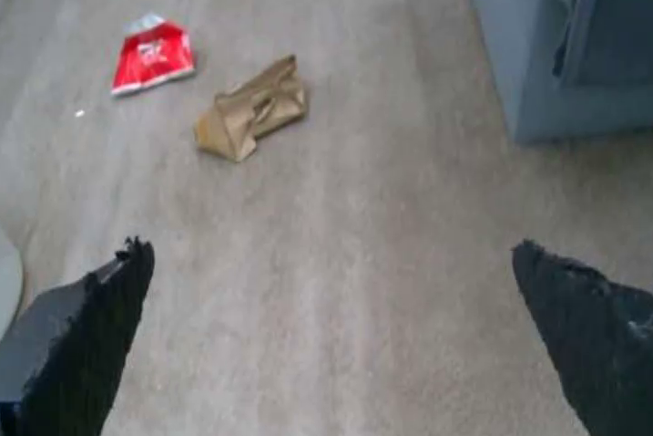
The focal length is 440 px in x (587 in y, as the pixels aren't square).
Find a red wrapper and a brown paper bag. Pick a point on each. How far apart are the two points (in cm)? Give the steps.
Red wrapper: at (154, 53), depth ≈ 80.8 cm
Brown paper bag: at (253, 109), depth ≈ 67.7 cm
Difference in the image plane ≈ 22.4 cm
Depth difference = 80.8 - 67.7 = 13.1 cm
Total distance = √(difference in the image plane² + depth difference²) = √(22.4² + 13.1²) = 25.9 cm
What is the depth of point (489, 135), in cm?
59.5
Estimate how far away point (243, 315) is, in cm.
55.2
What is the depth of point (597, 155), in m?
0.544
